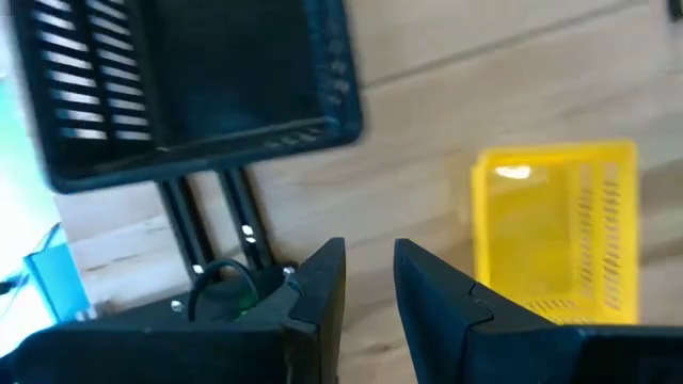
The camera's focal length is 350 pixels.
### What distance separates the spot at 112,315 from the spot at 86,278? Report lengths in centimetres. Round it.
around 4 cm

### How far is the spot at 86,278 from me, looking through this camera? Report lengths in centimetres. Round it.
around 32 cm

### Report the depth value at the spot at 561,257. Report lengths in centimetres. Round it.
around 31 cm

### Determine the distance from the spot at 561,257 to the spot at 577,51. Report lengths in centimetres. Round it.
around 18 cm

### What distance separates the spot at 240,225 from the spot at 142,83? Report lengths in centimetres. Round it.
around 15 cm

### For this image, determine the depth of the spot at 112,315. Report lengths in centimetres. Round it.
around 33 cm

